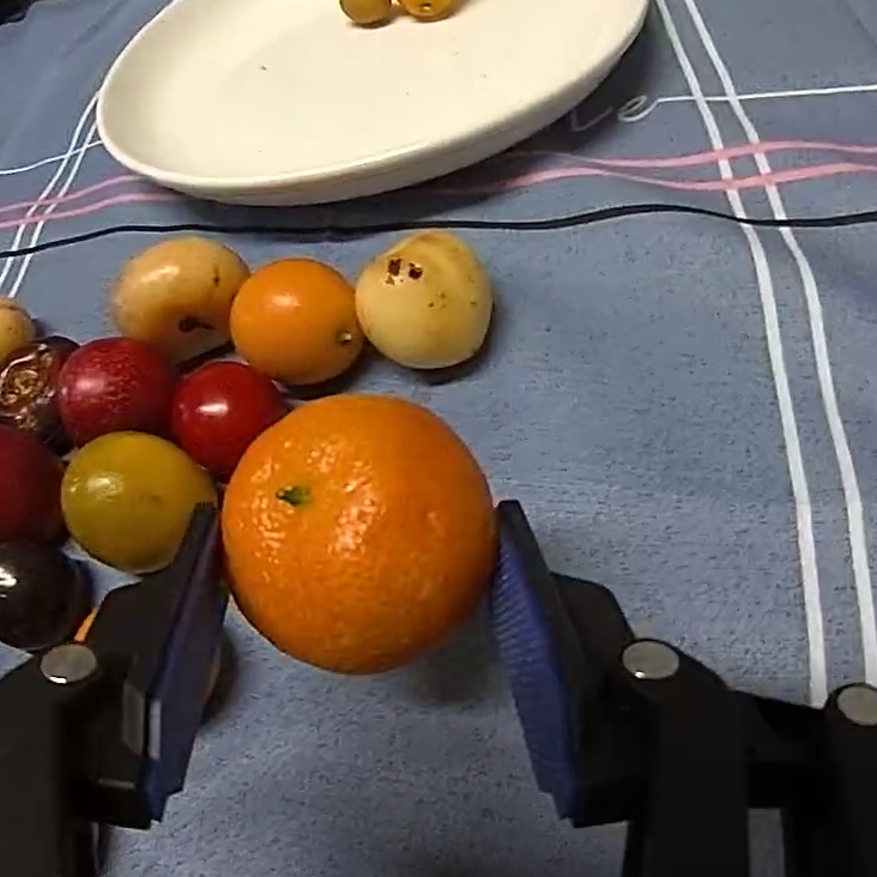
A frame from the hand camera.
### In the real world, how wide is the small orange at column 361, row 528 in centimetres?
around 4 centimeters

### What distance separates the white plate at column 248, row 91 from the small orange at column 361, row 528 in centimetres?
around 28 centimeters

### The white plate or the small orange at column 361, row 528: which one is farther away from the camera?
the white plate

